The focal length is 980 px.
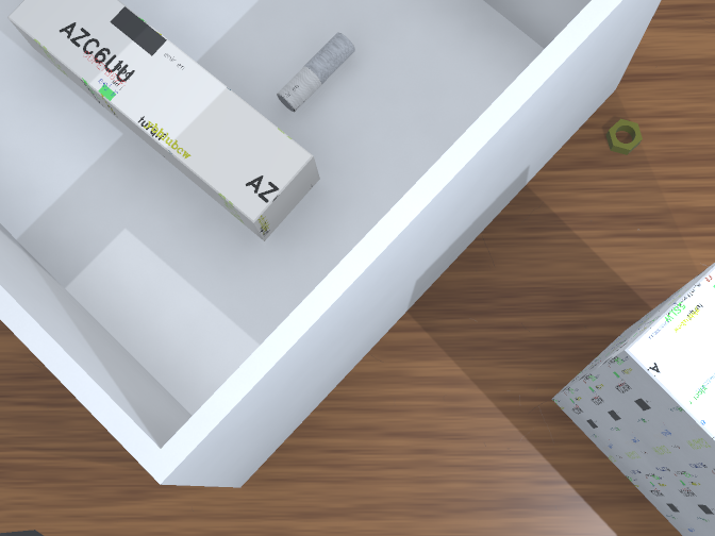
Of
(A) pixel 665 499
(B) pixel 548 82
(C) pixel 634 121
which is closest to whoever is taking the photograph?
(B) pixel 548 82

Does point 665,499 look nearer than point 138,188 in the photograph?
Yes

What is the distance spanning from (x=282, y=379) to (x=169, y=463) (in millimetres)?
59

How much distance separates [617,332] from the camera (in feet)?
1.707

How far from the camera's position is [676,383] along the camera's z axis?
335 millimetres

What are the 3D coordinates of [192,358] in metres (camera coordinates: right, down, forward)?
(-0.089, 0.049, 0.526)

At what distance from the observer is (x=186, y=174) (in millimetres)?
542

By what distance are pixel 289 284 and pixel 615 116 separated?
0.203m

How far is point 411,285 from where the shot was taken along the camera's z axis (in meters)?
0.476

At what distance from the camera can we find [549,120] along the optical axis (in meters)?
0.448

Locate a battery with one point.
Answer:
(316, 71)

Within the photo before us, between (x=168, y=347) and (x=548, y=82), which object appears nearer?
(x=548, y=82)

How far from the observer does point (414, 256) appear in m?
0.424

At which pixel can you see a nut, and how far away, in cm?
[630,130], 54.0 cm

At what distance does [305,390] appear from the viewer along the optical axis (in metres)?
0.453

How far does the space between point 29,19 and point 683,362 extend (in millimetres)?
390

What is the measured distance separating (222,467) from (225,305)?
0.415 ft

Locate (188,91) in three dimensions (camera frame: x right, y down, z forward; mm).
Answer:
(-90, -94, 519)

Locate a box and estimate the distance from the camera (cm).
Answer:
(173, 106), 51.7 cm

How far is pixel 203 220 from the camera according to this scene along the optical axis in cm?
54.3
